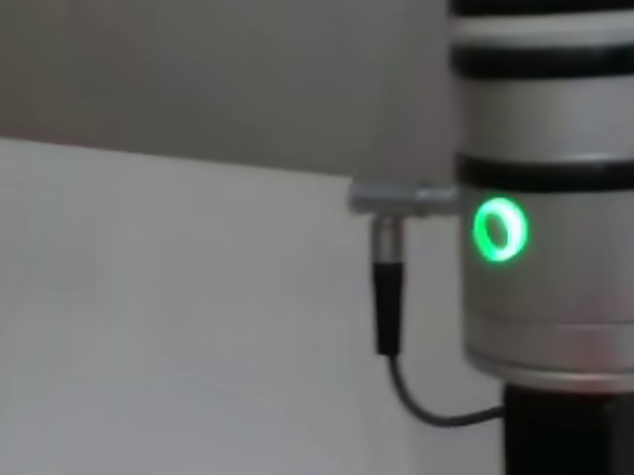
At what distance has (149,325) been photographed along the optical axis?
2.201ft

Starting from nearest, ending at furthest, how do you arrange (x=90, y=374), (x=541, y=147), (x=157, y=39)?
1. (x=541, y=147)
2. (x=90, y=374)
3. (x=157, y=39)

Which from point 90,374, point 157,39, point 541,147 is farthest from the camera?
point 157,39

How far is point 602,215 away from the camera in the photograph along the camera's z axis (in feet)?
0.96

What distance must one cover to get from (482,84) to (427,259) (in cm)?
47.1

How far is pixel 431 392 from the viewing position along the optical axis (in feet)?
2.19

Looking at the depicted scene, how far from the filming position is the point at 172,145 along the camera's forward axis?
136.9 cm

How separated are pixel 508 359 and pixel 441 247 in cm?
47.7

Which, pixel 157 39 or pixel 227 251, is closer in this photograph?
pixel 227 251

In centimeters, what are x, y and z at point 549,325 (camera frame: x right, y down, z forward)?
(5.7, 2.1, 30.2)

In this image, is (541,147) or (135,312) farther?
(135,312)

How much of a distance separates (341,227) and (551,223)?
0.50 m

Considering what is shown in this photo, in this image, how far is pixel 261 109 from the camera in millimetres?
1324

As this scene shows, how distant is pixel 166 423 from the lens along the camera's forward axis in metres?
0.61

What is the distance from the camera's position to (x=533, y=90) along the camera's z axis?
0.29 metres

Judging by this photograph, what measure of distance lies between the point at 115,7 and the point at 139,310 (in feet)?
2.19

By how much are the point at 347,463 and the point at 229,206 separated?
0.23 meters

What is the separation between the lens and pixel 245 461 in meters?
0.60

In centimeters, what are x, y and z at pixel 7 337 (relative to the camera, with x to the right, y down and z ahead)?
(-16.2, 5.2, 64.2)

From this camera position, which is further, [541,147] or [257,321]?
[257,321]

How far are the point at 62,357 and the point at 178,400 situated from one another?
6.6cm

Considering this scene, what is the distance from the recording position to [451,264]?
77.8 cm

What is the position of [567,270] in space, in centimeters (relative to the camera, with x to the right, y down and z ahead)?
(6.0, 0.8, 29.7)
